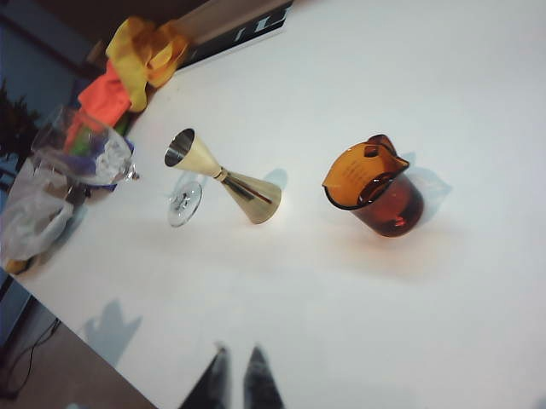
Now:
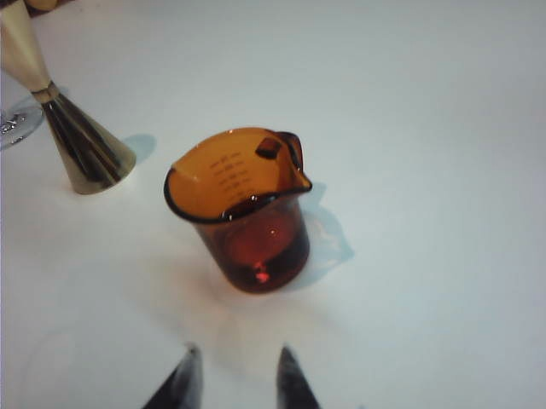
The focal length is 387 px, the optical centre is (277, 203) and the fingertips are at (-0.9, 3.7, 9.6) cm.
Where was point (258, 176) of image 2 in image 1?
[371, 168]
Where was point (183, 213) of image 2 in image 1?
[344, 207]
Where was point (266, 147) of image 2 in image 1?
[369, 151]
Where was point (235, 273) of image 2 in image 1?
[383, 228]
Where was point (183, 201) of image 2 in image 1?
[341, 201]
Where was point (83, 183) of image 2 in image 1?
[260, 215]
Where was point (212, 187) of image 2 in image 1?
[348, 186]
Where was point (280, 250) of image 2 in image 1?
[404, 203]
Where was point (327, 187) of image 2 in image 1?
[416, 153]
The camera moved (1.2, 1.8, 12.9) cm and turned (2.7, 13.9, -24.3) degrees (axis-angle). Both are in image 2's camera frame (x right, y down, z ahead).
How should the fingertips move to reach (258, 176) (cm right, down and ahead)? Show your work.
Same point in image 1: (371, 168)
Lens distortion: small
Without the rotation = (371, 168) rotated by (-2.7, -13.9, 24.3) degrees = (280, 208)
Shift in y = 208 - 176 = 32 px
Pixels from centre = 208 - 203 = 5 px
Depth = (focal length * move down - pixels from centre * move ahead) / shift = (387 * 1.8 - 5 * 12.9) / 32 = (696.6 - 64.5) / 32 = 632.1 / 32 = 19.8 cm
Right of the camera = (x - centre x) * depth / focal length = (258 - 277) * 19.8 / 387 = -1.0 cm
Down from the camera = (y - centre y) * depth / focal length = (176 - 203) * 19.8 / 387 = -1.4 cm
Offset = (right, down, depth) - fingertips = (-1.0, -1.4, 19.8) - (-0.9, 3.7, 9.6) = (-0.1, -5.1, 10.2) cm
Would the fingertips close on that exact spot? no
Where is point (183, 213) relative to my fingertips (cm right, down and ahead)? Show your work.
Same point in image 1: (344, 207)
Lens distortion: small
Without the rotation = (344, 207) rotated by (-2.7, -13.9, 24.3) degrees = (241, 232)
Shift in x = 241 - 183 = 58 px
Pixels from centre = 241 - 277 = -36 px
Depth = (focal length * move right - pixels from centre * move ahead) / shift = (387 * 1.2 - (-36) * 12.9) / 58 = (464.4 - (-464.4)) / 58 = 928.8 / 58 = 16.0 cm
Right of the camera = (x - centre x) * depth / focal length = (183 - 277) * 16.0 / 387 = -3.9 cm
Down from the camera = (y - centre y) * depth / focal length = (213 - 203) * 16.0 / 387 = 0.4 cm
Offset = (right, down, depth) - fingertips = (-3.9, 0.4, 16.0) - (-0.9, 3.7, 9.6) = (-3.0, -3.3, 6.4) cm
Would the fingertips close on that exact spot? no
